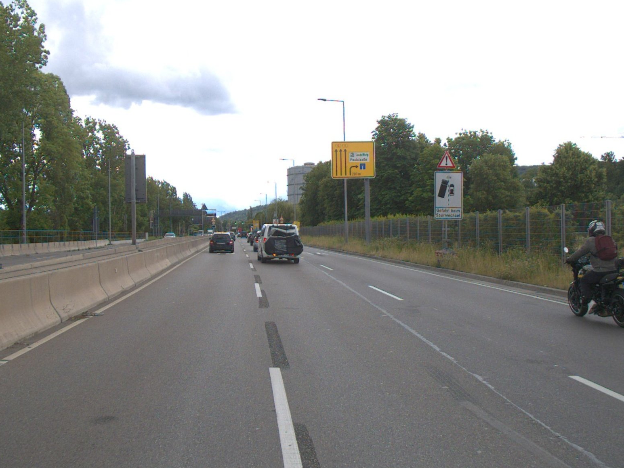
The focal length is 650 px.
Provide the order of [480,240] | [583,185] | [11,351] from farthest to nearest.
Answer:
[583,185] → [480,240] → [11,351]

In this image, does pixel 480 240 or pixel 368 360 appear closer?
pixel 368 360

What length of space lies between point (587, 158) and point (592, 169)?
1673 mm

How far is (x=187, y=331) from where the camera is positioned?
397 inches

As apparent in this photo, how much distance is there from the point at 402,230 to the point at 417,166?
31.1 metres

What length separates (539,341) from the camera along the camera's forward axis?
9405 millimetres

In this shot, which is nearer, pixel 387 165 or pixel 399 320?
pixel 399 320

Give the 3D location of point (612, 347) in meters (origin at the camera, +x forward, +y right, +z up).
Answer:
(8.92, 4.05, -1.45)

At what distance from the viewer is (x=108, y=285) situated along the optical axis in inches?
582

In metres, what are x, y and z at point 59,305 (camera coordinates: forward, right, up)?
(10.92, -4.27, -1.15)

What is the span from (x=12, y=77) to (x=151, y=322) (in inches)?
1428

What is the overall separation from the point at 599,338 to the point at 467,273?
12839 millimetres

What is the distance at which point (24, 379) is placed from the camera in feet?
21.9

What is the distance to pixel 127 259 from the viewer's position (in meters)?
17.6

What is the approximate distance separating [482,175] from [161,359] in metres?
70.6

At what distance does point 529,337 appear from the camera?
960 cm

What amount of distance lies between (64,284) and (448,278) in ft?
45.2

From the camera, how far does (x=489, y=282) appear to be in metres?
19.7

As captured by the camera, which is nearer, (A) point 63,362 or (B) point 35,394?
(B) point 35,394

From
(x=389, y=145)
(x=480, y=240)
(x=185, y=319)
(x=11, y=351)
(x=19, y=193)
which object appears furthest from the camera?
(x=389, y=145)

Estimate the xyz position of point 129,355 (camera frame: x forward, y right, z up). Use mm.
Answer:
(7987, -2248, -1432)

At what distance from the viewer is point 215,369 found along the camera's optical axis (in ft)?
24.1

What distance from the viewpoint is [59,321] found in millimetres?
10529
